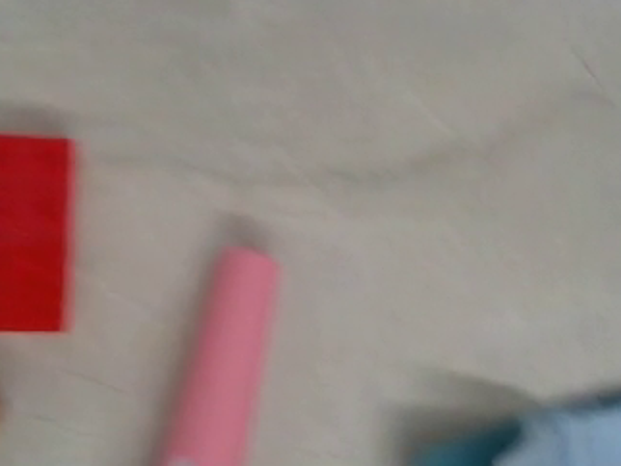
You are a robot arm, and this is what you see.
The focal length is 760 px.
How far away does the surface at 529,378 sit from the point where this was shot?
12.6 in

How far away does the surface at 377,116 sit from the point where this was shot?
11.9 in

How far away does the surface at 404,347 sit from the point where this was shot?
11.9 in

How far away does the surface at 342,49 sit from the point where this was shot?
11.8 in

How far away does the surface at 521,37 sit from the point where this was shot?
12.9 in

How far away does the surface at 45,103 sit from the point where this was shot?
10.3 in

